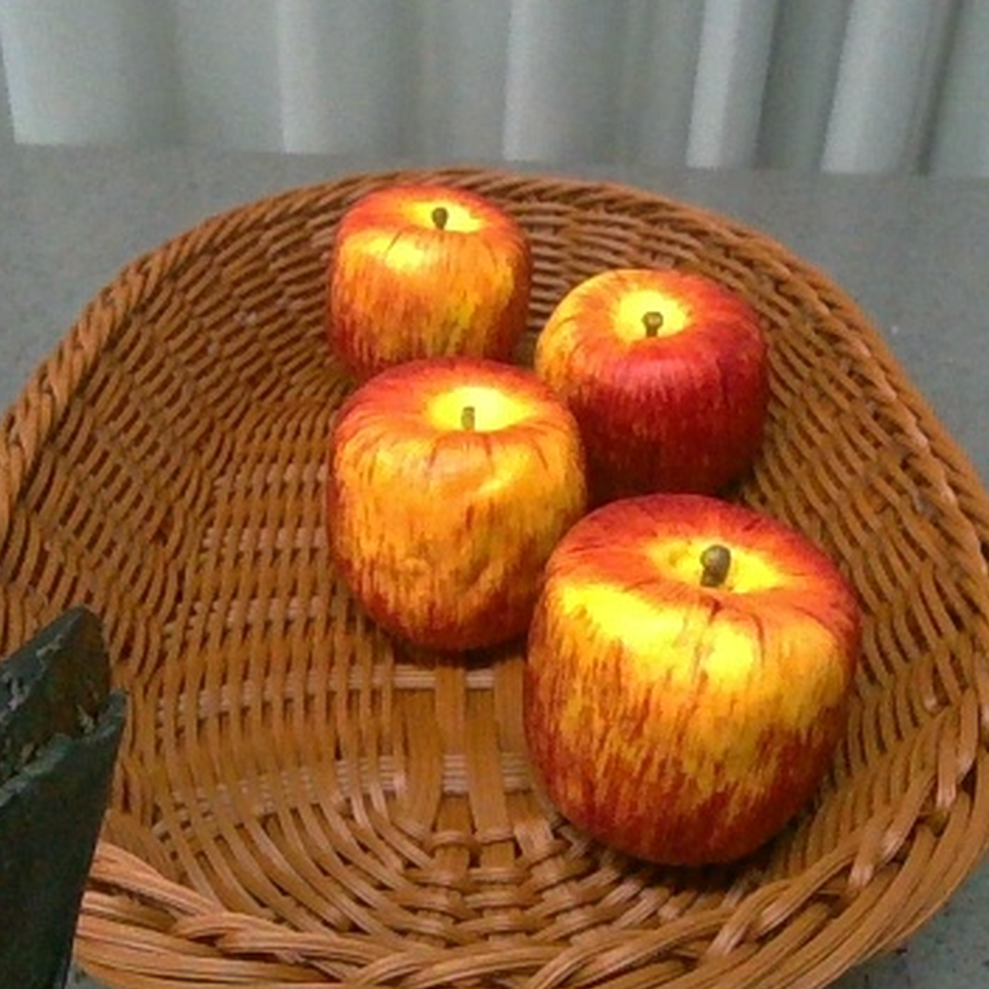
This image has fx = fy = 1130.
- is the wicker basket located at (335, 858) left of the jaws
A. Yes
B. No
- A.
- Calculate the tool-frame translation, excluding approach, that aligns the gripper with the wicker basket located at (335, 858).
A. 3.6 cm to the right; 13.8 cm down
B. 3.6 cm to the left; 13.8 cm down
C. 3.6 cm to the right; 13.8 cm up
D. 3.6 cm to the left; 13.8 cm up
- B.
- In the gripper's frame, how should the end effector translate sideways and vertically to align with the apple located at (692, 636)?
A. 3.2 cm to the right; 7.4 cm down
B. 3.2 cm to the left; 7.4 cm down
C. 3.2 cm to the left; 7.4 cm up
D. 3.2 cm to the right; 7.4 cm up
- A.
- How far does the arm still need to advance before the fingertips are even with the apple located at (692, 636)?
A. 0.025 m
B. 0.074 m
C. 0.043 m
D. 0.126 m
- B.
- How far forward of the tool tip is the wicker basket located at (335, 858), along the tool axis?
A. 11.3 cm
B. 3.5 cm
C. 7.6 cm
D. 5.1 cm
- C.
